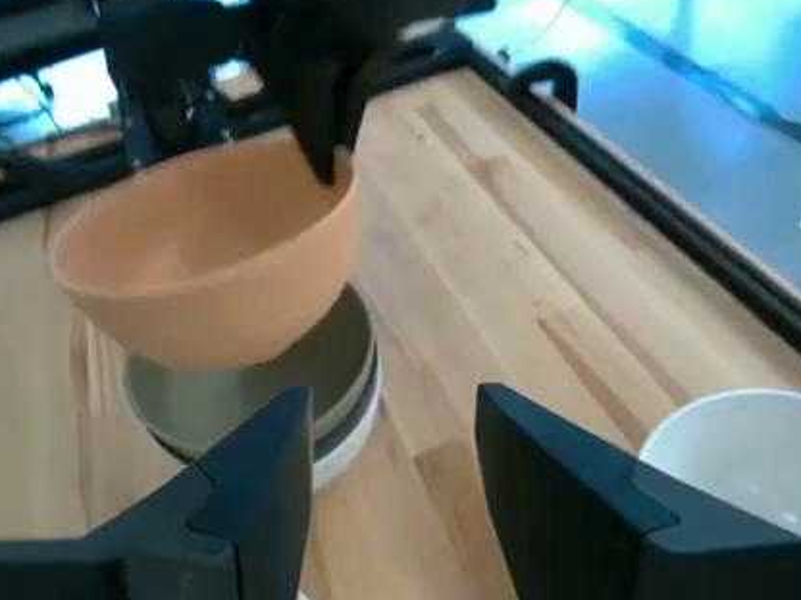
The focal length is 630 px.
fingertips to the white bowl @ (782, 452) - 13.2 inches
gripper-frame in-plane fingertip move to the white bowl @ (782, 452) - 9.1 inches right / 5.6 inches down
